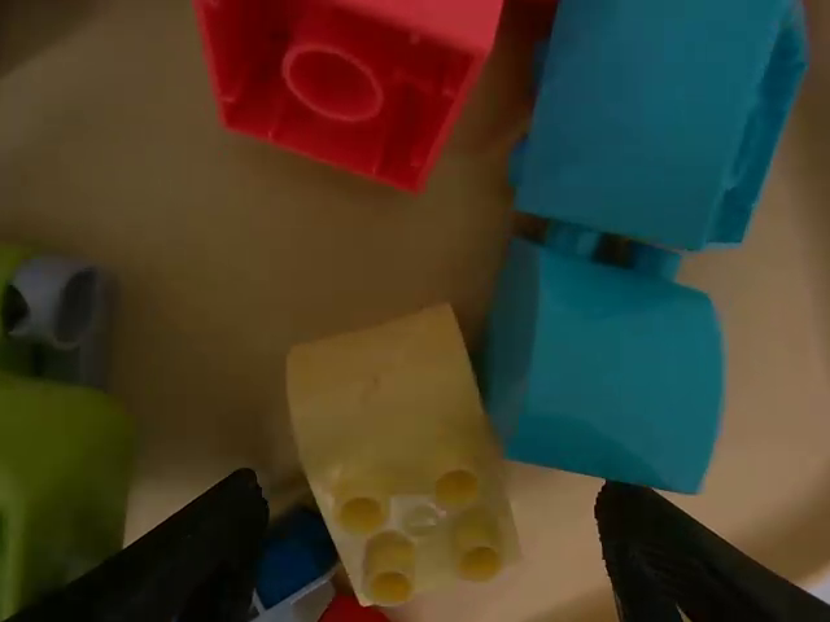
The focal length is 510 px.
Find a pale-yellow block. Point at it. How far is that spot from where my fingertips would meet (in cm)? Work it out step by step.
Where the fingertips would meet: pixel (428, 499), depth ≈ 9.5 cm
Pale-yellow block: pixel (403, 447), depth ≈ 8.6 cm
Ahead = object depth − fingertip depth = 8.6 − 9.5 = -0.9 cm
Right of the fingertips ≈ -0.4 cm
Down from the fingertips ≈ -1.2 cm
Total distance = √(ahead² + right² + down²) = √((-0.9)² + (-0.4)² + (-1.2)²) = 1.6 cm
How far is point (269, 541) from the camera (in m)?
0.104
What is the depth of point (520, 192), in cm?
8.0
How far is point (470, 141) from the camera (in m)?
0.090
